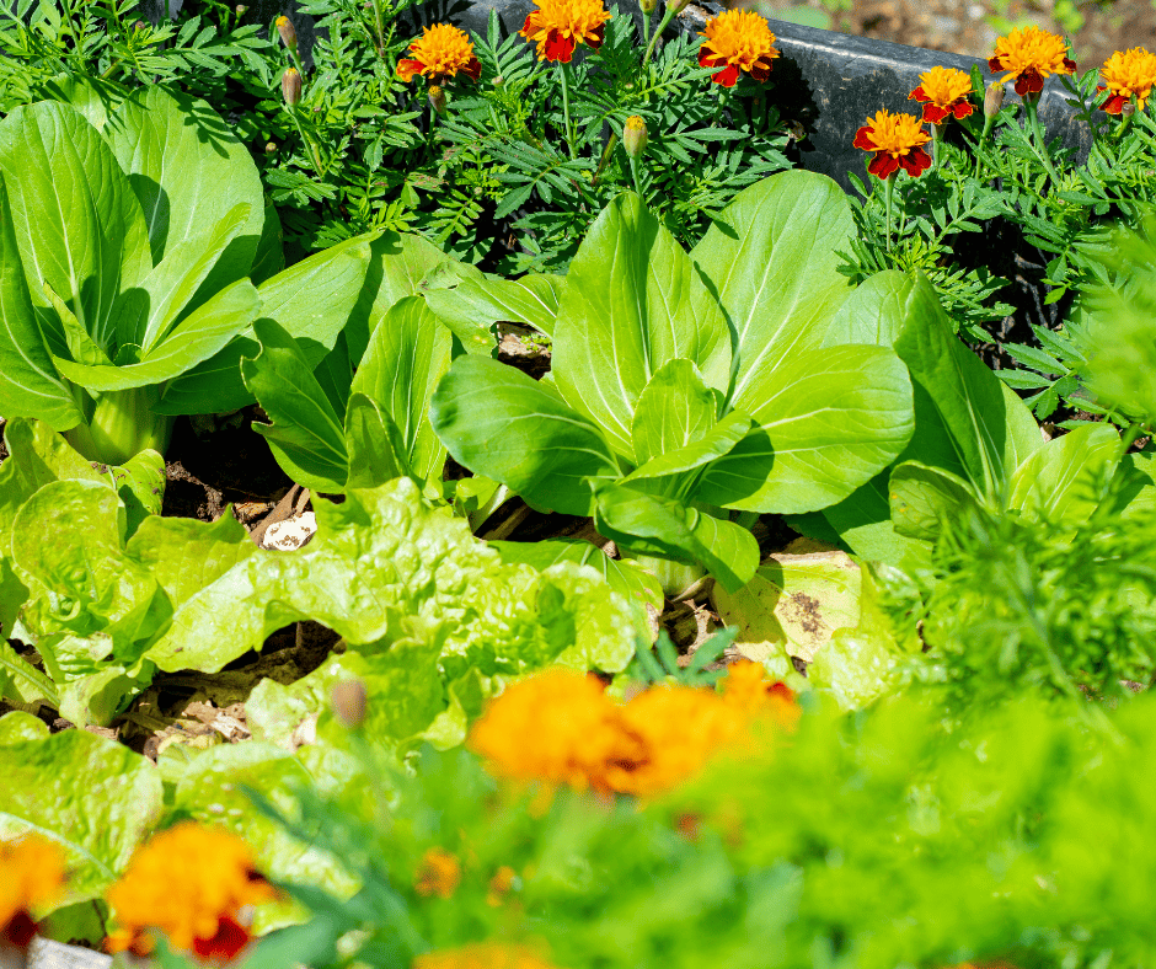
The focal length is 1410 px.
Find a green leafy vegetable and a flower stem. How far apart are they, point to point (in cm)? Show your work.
Green leafy vegetable: at (692, 383), depth ~ 76.1 cm
Flower stem: at (567, 111), depth ~ 84.2 cm
Difference across the image ~ 18.1 cm
Depth difference = 84.2 - 76.1 = 8.1 cm
Distance = sqrt(difference across the image**2 + depth difference**2) = sqrt(18.1**2 + 8.1**2) = 19.8 cm
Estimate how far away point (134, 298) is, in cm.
83.5
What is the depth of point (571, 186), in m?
0.883
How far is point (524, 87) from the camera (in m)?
0.889
